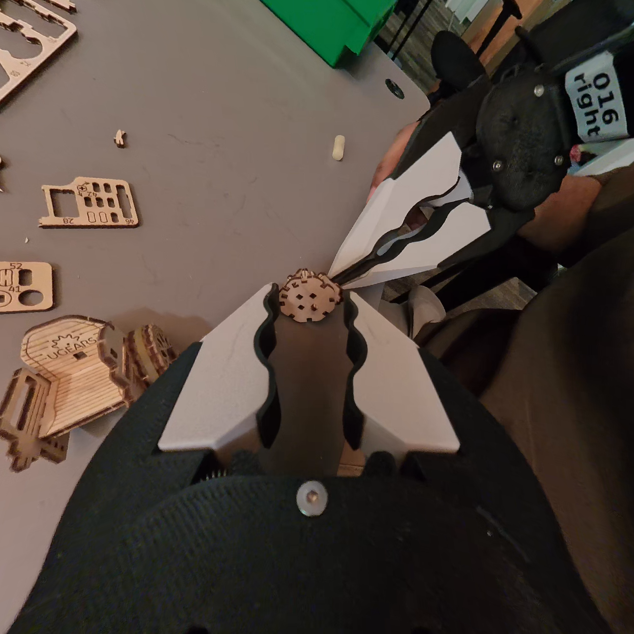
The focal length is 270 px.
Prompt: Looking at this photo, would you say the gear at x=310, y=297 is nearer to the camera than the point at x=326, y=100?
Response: Yep

